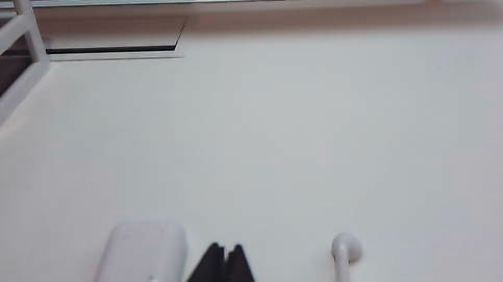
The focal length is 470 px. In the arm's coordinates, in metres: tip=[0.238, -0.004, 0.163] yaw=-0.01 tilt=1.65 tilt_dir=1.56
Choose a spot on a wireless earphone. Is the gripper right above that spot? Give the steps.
Wireless earphone: at (345, 264)
Where the gripper would land: below the image
Gap right in the image ≈ 0.044 m
Gap up in the image ≈ 0.119 m
Image right, in the arm's axes = (cos(yaw), sin(yaw)) = (cos(-0.01), sin(-0.01)) = (1.000, -0.010)
Image up, in the arm's axes = (-sin(yaw), cos(yaw)) = (0.010, 1.000)
Move = gap right × image right + gap up × image up = 0.044 × (1.000, -0.010) + 0.119 × (0.010, 1.000) = (0.045, 0.119) m
Target = tip + move = (0.238, -0.004) + (0.045, 0.119) = (0.283, 0.115) m
Length of the move = √(0.045² + 0.119²) = 0.127 m
Lined up (within 0.02 m)? 0.127 ≥ 0.02, so no
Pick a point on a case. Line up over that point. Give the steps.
Case: at (141, 266)
Where the gripper would land: below the image
Gap right in the image ≈ -0.064 m
Gap up in the image ≈ 0.106 m
Image right, in the arm's axes = (cos(yaw), sin(yaw)) = (cos(-0.01), sin(-0.01)) = (1.000, -0.010)
Image up, in the arm's axes = (-sin(yaw), cos(yaw)) = (0.010, 1.000)
Move = gap right × image right + gap up × image up = -0.064 × (1.000, -0.010) + 0.106 × (0.010, 1.000) = (-0.063, 0.107) m
Target = tip + move = (0.238, -0.004) + (-0.063, 0.107) = (0.175, 0.103) m
Length of the move = √((-0.063)² + 0.107²) = 0.124 m
Already lined up (within 0.02 m)? 0.124 ≥ 0.02, so no
